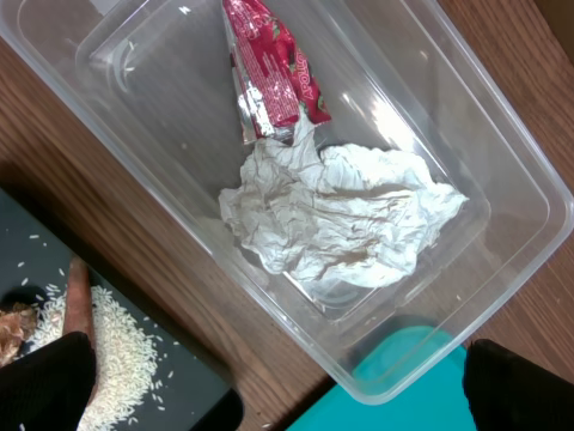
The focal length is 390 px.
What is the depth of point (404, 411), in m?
0.361
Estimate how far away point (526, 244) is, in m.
0.255
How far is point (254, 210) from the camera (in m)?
0.286
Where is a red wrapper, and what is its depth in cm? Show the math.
Position in the image: (275, 83)
Edges: (234, 74), (307, 61)
Size in the image = sqrt((307 - 234)^2 + (74 - 61)^2) = 74 px
Actual size: about 5.3 cm
Distance from the camera = focal length * actual size / size in the image = 390 * 5.3 / 74 = 27.9 cm
